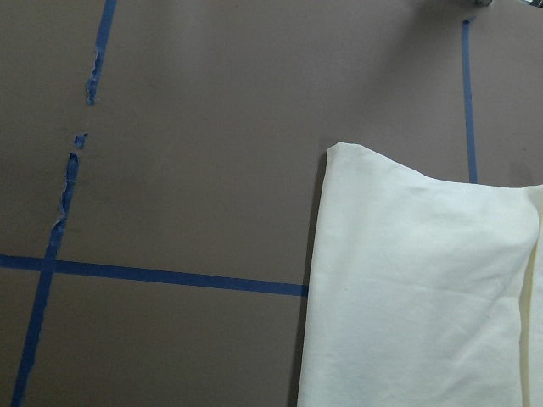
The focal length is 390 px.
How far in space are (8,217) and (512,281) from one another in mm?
470

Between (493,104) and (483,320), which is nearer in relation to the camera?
(483,320)

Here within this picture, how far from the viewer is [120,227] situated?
1.090ft

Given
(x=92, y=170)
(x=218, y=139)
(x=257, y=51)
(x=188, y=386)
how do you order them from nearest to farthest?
(x=188, y=386), (x=92, y=170), (x=218, y=139), (x=257, y=51)

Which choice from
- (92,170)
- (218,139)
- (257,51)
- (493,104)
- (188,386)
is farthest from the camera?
(493,104)

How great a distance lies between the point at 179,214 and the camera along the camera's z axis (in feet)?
1.136

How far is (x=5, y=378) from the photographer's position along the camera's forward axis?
28.7 cm

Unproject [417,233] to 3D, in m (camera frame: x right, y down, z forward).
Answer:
(0.144, 0.027, 0.390)

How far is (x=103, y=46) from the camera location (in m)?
0.369

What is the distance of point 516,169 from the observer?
1.462 feet

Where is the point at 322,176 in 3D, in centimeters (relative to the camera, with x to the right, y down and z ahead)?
(5.0, -2.9, 38.8)

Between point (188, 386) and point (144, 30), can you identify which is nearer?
point (188, 386)

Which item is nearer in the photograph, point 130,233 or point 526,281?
point 130,233

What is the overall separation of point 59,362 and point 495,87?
1.734ft

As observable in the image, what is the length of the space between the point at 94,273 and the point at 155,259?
0.158ft

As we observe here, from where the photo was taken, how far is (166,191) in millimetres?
349

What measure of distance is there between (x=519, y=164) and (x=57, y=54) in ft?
1.621

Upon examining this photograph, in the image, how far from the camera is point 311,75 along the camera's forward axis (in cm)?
41.4

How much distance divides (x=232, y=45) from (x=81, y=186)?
20.1 cm

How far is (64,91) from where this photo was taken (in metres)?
0.350

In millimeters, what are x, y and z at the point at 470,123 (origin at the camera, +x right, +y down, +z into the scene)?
(225, -94, 447)

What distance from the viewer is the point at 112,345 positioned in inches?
12.15

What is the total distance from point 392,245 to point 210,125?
20.8 centimetres
